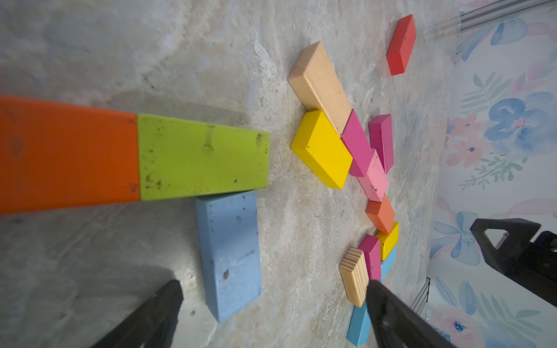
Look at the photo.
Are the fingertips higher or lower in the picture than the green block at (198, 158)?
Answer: Lower
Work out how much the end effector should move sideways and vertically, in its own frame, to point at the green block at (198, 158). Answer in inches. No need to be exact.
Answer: 1 inch left, then 2 inches up
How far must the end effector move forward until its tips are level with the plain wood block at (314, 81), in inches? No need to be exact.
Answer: ~3 inches
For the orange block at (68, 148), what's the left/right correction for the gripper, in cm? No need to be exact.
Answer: 6 centimeters left
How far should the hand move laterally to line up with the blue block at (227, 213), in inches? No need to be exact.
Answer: 1 inch left
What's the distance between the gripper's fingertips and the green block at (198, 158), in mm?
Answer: ~67 millimeters
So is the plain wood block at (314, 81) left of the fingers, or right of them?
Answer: Right
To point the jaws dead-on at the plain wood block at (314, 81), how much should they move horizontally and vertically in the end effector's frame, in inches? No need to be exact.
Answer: 1 inch right, 3 inches up
